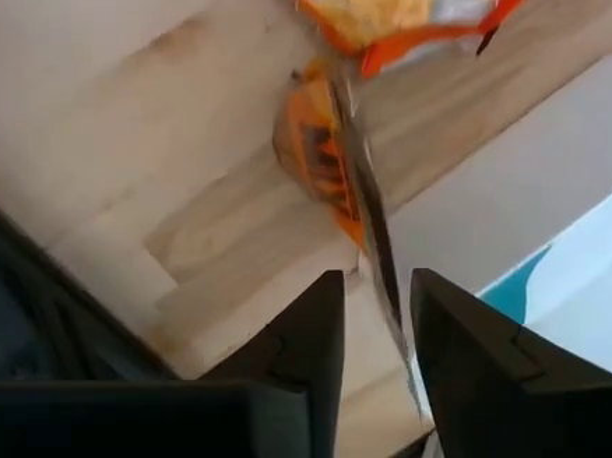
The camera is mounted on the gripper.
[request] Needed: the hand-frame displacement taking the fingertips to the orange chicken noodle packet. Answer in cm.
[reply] 0.6 centimetres to the right, then 6.9 centimetres up, then 6.9 centimetres forward
